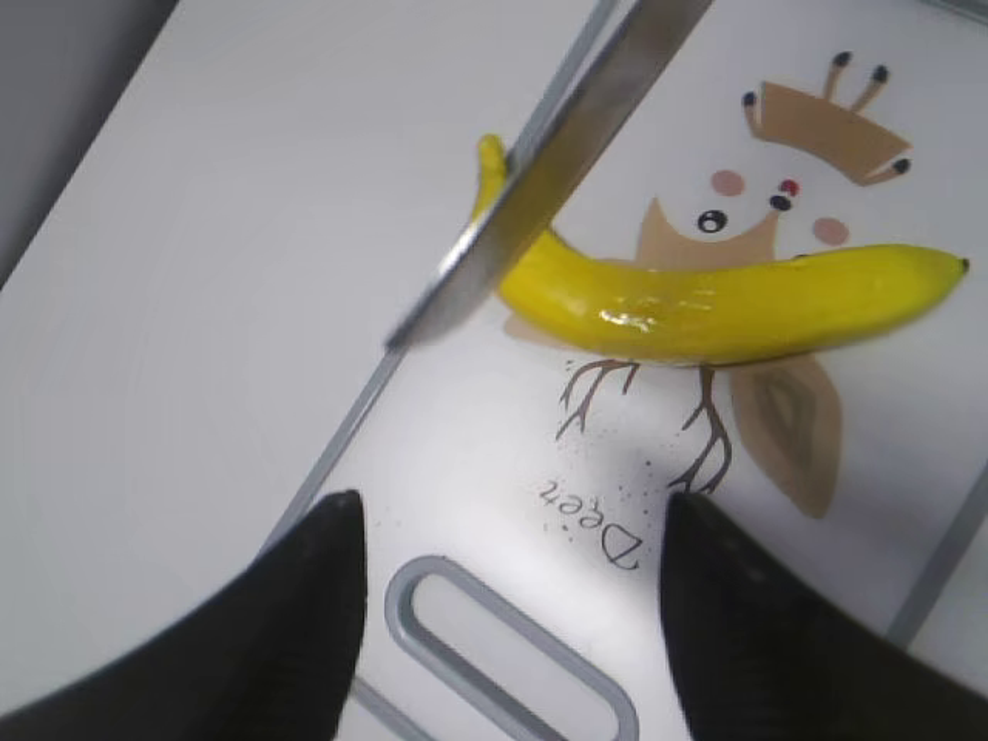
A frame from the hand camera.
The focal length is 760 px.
fingertip distance (the blade located at 541,172): 22.9 centimetres
